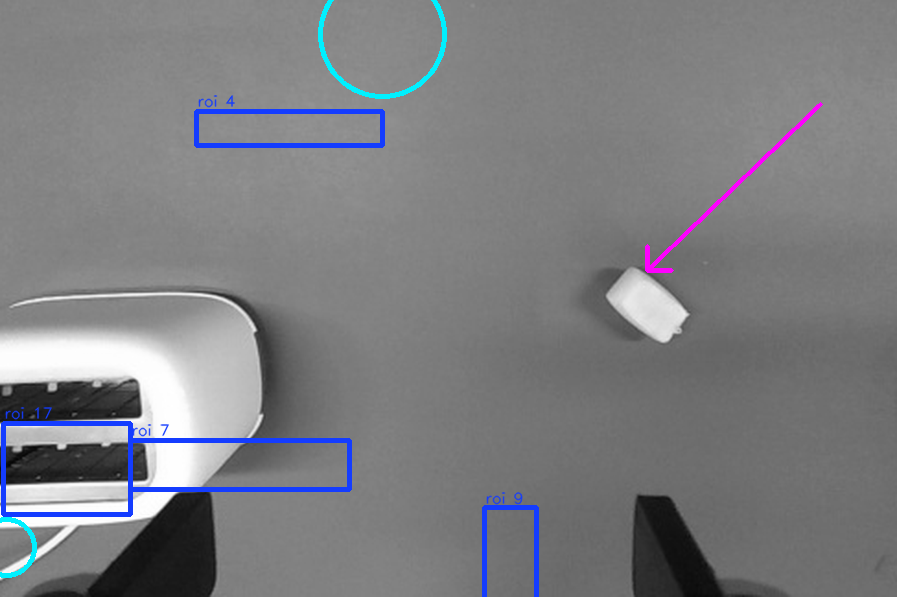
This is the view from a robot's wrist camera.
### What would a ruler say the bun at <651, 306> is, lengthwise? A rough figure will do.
approximately 0.06 meters

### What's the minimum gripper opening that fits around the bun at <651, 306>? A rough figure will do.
approximately 0.04 meters

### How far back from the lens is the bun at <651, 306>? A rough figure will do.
approximately 0.56 meters

